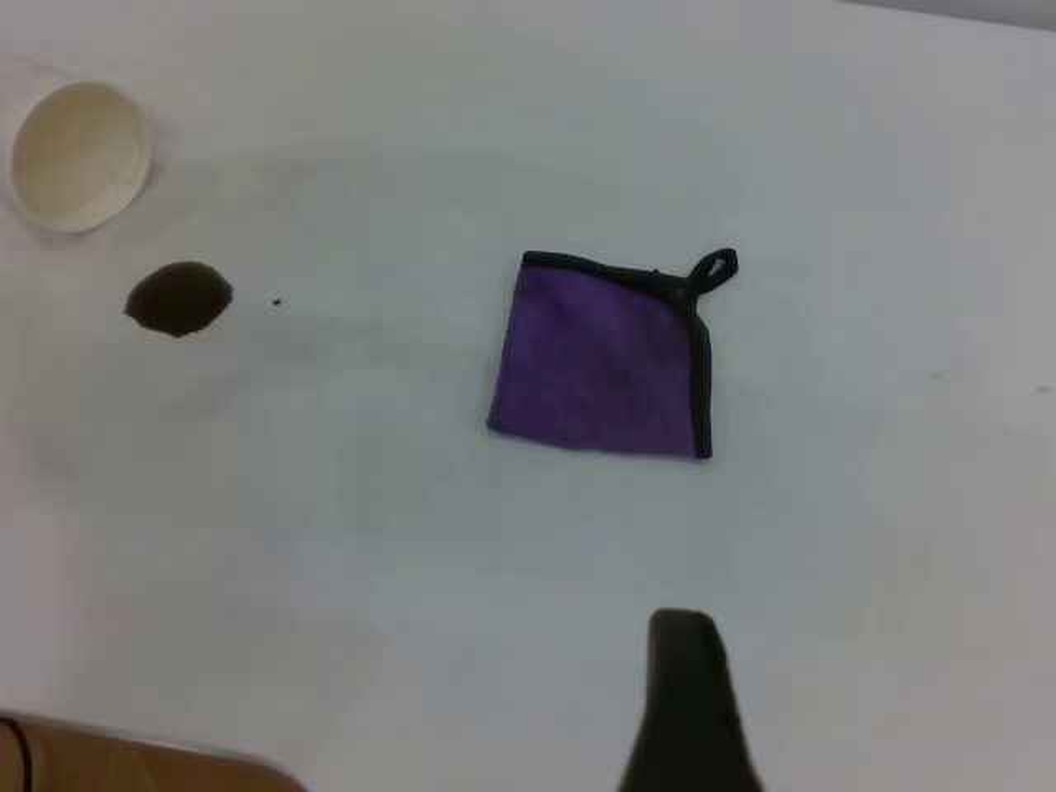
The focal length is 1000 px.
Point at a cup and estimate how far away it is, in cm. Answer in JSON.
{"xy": [75, 155], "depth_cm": 59.3}
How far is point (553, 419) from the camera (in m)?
0.533
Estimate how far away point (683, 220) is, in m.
0.610
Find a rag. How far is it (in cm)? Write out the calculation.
Pixel: (603, 355)
Edge pixels: (506, 328), (710, 357)
Size in pixels = sqrt((710 - 506)^2 + (357 - 328)^2) = 206 px
Physical size: about 11.4 cm
Depth = focal length * physical size / size in pixels = 1000 * 11.4 / 206 = 55.3 cm
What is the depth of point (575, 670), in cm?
47.1
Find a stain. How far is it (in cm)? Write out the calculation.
Pixel: (177, 299)
Edge pixels: (149, 329), (210, 267)
Size in pixels = sqrt((210 - 149)^2 + (329 - 267)^2) = 87 px
Physical size: about 5.1 cm
Depth = focal length * physical size / size in pixels = 1000 * 5.1 / 87 = 58.6 cm
